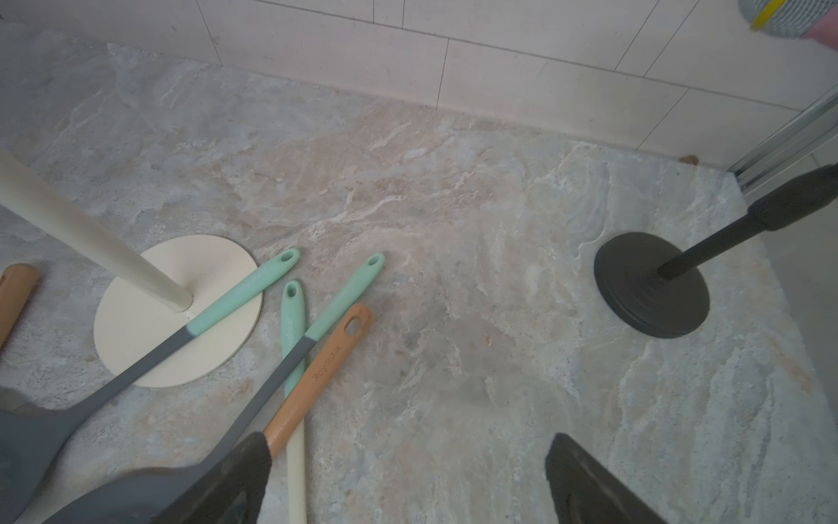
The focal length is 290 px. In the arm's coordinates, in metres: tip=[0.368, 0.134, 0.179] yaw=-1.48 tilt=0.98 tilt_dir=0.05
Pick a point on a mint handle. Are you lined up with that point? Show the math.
Mint handle: pixel (275, 268)
Going straight down, the gripper lands at: (394, 452)
Error right in the image ≈ -0.120 m
Error up in the image ≈ 0.146 m
Image right, in the arm's axes = (cos(yaw), sin(yaw)) = (cos(-1.48), sin(-1.48)) = (0.091, -0.996)
Image up, in the arm's axes = (-sin(yaw), cos(yaw)) = (0.996, 0.091)
Move = error right · image right + error up · image up = -0.120 · (0.091, -0.996) + 0.146 · (0.996, 0.091) = (0.134, 0.133) m
Target = tip + move = (0.368, 0.134) + (0.134, 0.133) = (0.502, 0.267) m
Length of the move = √(0.134² + 0.133²) = 0.189 m
Lined up (within 0.02 m)? 0.189 ≥ 0.02, so no
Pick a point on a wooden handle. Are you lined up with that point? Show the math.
Wooden handle: pixel (341, 343)
Going straight down, the gripper lands at: (394, 452)
Error right in the image ≈ -0.045 m
Error up in the image ≈ 0.070 m
Image right, in the arm's axes = (cos(yaw), sin(yaw)) = (cos(-1.48), sin(-1.48)) = (0.091, -0.996)
Image up, in the arm's axes = (-sin(yaw), cos(yaw)) = (0.996, 0.091)
Move = error right · image right + error up · image up = -0.045 · (0.091, -0.996) + 0.070 · (0.996, 0.091) = (0.066, 0.051) m
Target = tip + move = (0.368, 0.134) + (0.066, 0.051) = (0.434, 0.185) m
Length of the move = √(0.066² + 0.051²) = 0.083 m
Lined up (within 0.02 m)? 0.083 ≥ 0.02, so no
